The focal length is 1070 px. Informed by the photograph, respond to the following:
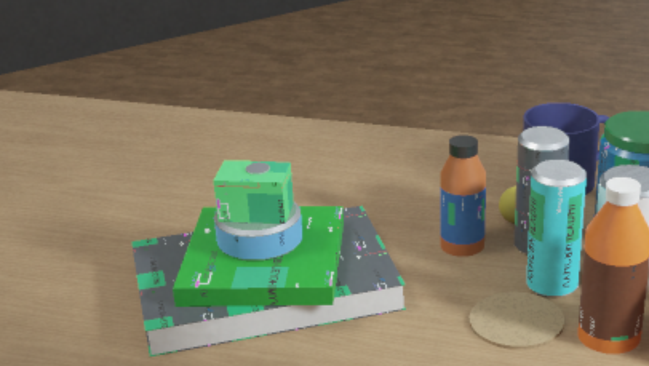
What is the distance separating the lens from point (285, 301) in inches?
40.26

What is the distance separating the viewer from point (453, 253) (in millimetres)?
1145

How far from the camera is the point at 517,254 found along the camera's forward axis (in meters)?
1.14

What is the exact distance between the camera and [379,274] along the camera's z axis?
3.497ft
